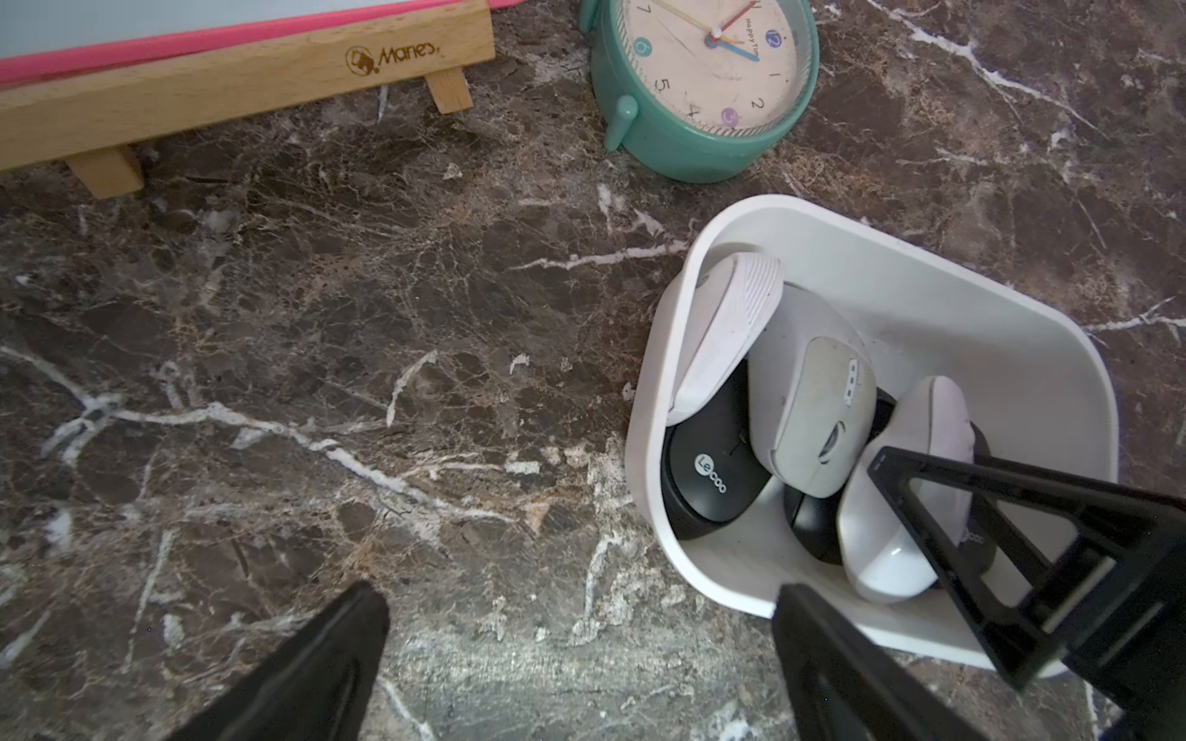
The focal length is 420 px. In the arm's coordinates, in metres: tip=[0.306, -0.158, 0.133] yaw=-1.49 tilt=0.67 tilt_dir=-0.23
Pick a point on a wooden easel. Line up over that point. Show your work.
Wooden easel: at (167, 99)
Spot straight below the gripper: (525, 516)
Gap right in the image: about -0.135 m
Gap up in the image: about 0.149 m
Image right, in the arm's axes = (cos(yaw), sin(yaw)) = (cos(-1.49), sin(-1.49)) = (0.081, -0.997)
Image up, in the arm's axes = (-sin(yaw), cos(yaw)) = (0.997, 0.081)
Move = gap right * image right + gap up * image up = -0.135 * (0.081, -0.997) + 0.149 * (0.997, 0.081) = (0.138, 0.147) m
Goal = tip + move = (0.306, -0.158) + (0.138, 0.147) = (0.444, -0.011) m
Distance to move = sqrt(0.138^2 + 0.147^2) = 0.202 m
Lined up already (within 0.02 m)? 0.202 >= 0.02, so no
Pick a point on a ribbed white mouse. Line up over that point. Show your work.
Ribbed white mouse: at (887, 567)
Spot straight below the gripper: (525, 516)
Gap right in the image: about 0.157 m
Gap up in the image: about -0.019 m
Image right, in the arm's axes = (cos(yaw), sin(yaw)) = (cos(-1.49), sin(-1.49)) = (0.081, -0.997)
Image up, in the arm's axes = (-sin(yaw), cos(yaw)) = (0.997, 0.081)
Move = gap right * image right + gap up * image up = 0.157 * (0.081, -0.997) + (-0.019) * (0.997, 0.081) = (-0.006, -0.158) m
Goal = tip + move = (0.306, -0.158) + (-0.006, -0.158) = (0.300, -0.316) m
Distance to move = sqrt((-0.006)^2 + (-0.158)^2) = 0.158 m
Lined up already (within 0.02 m)? 0.158 >= 0.02, so no
